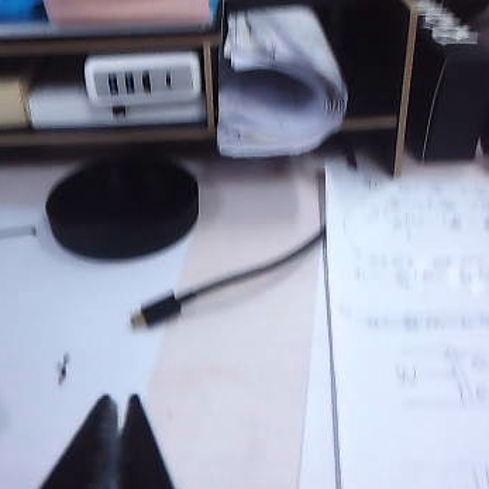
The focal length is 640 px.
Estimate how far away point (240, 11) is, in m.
0.483
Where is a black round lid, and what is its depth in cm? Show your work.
Position in the image: (117, 209)
Edges: (45, 208), (197, 208)
Size in pixels = 197 - 45 = 152 px
Physical size ≈ 9.8 cm
Distance from the camera = focal length · physical size / size in pixels = 640 · 9.8 / 152 = 41.3 cm
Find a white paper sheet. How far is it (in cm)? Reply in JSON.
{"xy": [478, 286], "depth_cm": 34.6}
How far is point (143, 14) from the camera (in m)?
0.397
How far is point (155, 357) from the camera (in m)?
0.318
